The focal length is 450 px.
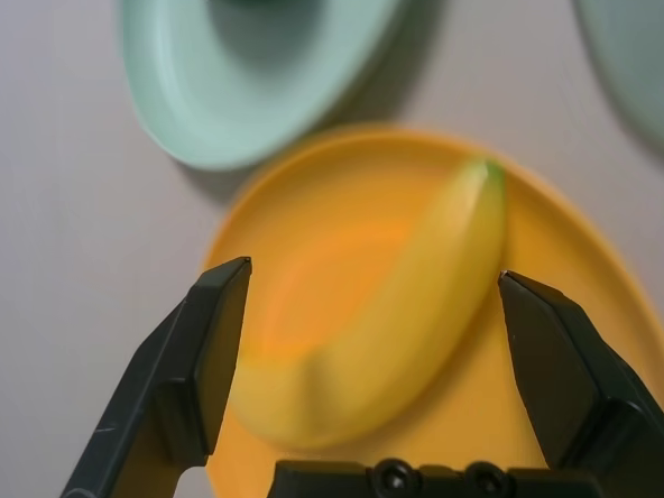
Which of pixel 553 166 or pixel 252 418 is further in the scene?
pixel 252 418

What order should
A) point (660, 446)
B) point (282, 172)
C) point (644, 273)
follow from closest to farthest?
point (660, 446) → point (644, 273) → point (282, 172)

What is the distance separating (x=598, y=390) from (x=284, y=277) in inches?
4.96

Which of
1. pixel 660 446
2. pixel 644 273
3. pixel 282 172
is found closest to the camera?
pixel 660 446

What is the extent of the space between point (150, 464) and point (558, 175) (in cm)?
12.1

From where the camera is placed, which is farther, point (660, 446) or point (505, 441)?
point (505, 441)

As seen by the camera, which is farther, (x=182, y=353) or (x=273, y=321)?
(x=273, y=321)

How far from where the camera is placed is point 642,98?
0.363 ft

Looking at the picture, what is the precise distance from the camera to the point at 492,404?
0.14 meters

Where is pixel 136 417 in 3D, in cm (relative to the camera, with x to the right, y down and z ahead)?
(-3.2, 2.7, 7.1)

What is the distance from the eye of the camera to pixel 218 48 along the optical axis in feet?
0.66

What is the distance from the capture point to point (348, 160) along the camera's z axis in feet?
0.51

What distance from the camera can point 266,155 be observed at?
7.04 inches

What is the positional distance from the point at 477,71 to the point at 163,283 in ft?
0.61

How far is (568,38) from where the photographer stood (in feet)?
0.39

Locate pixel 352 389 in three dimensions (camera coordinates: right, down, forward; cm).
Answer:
(0.7, 4.6, 14.5)

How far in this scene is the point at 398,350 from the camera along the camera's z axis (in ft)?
0.44

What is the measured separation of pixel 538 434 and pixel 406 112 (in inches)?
4.18

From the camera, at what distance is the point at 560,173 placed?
4.87 inches

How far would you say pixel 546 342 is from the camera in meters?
0.10

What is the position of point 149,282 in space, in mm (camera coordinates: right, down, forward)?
(-102, 19, 248)

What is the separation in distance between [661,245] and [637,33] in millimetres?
54

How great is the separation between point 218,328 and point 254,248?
0.09m
